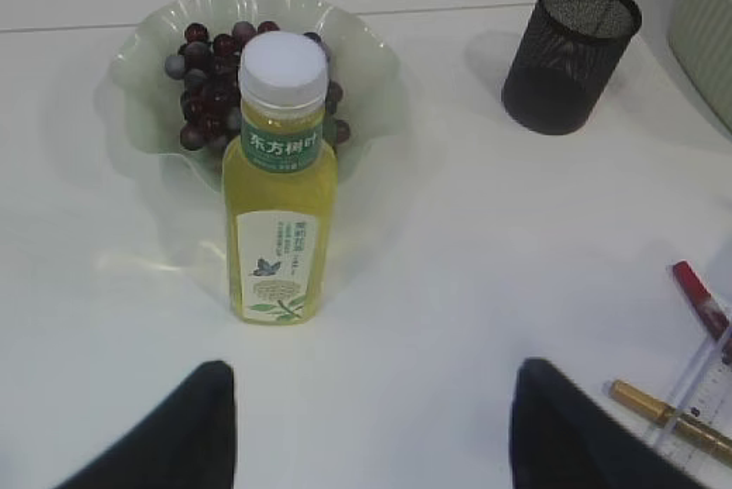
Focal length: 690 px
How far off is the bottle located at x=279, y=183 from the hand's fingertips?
about 240 millimeters
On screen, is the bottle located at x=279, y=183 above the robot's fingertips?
yes
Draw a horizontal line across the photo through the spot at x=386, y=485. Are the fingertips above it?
yes
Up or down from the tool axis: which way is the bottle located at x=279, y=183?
down
